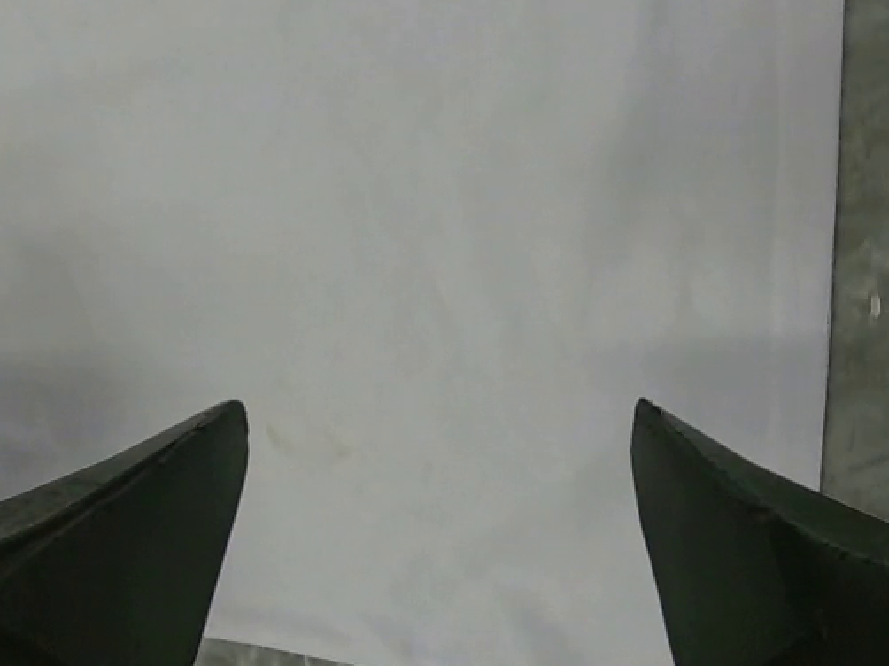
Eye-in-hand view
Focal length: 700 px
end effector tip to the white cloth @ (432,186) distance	16.0 centimeters
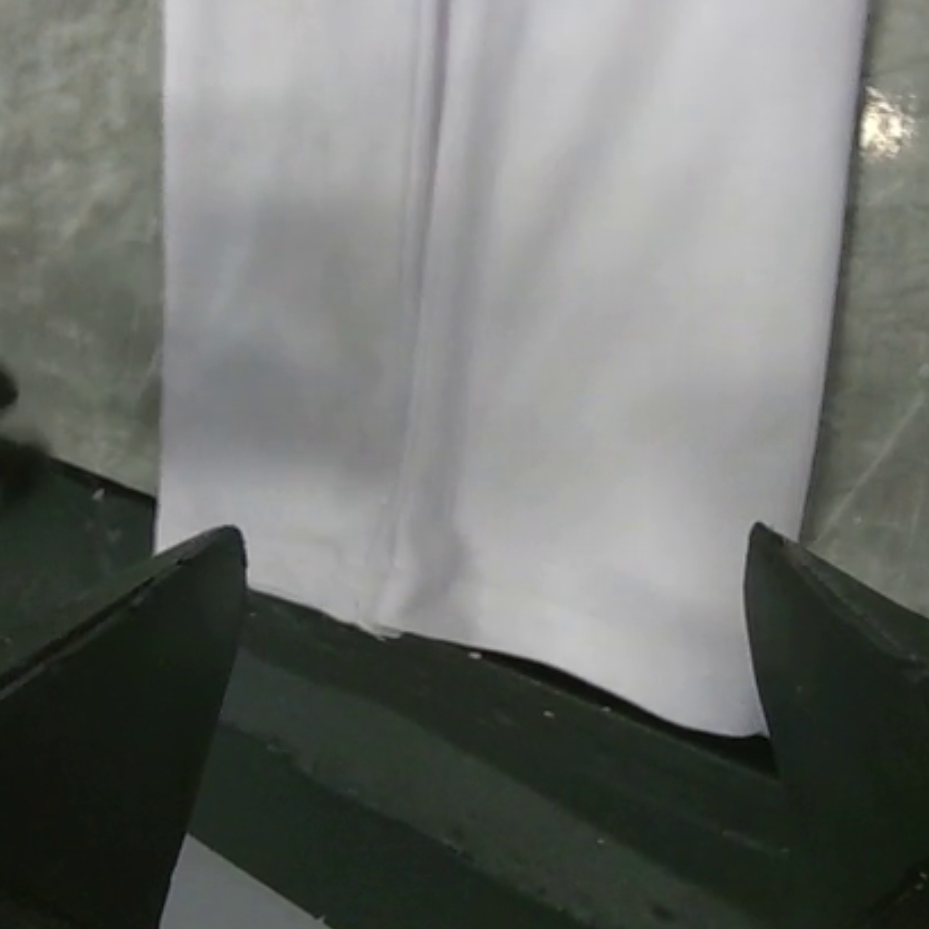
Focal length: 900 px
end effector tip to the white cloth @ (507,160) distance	12.6 centimeters
